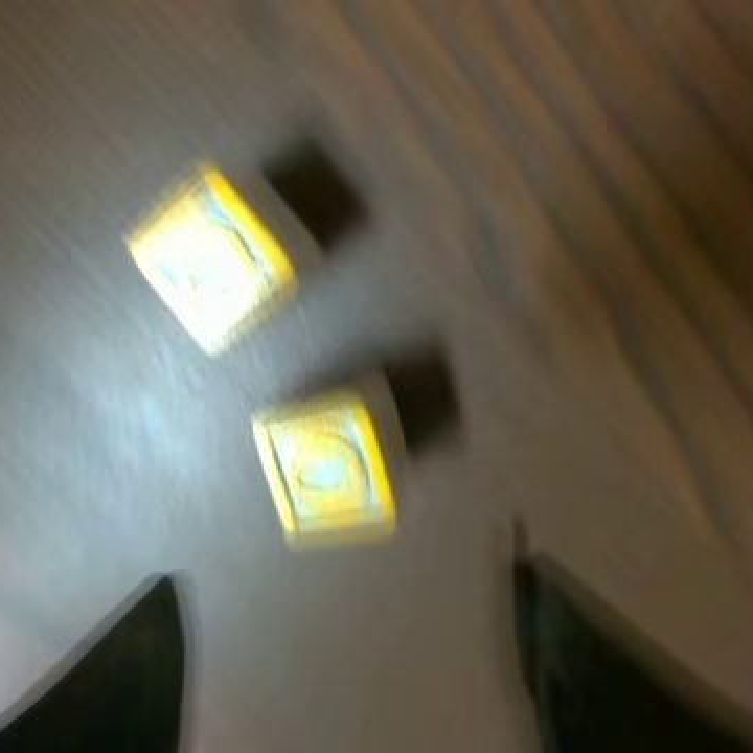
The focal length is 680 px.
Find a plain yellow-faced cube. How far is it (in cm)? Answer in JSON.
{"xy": [210, 258], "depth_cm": 15.3}
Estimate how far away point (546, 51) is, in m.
0.15
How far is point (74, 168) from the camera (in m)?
0.19
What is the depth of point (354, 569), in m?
0.20
